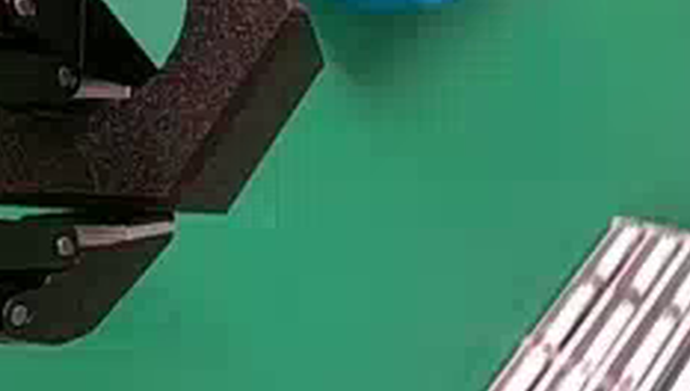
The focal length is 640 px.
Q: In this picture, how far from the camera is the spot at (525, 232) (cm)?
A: Depth: 58.7 cm.
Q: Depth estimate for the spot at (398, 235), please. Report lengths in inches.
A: Its depth is about 20.5 in.
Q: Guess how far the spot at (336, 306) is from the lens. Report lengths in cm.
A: Around 50.8 cm.
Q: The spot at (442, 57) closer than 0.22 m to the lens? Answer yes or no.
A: No
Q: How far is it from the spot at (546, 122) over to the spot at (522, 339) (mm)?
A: Just about 210 mm.
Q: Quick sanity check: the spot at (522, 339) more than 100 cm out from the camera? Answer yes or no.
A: No
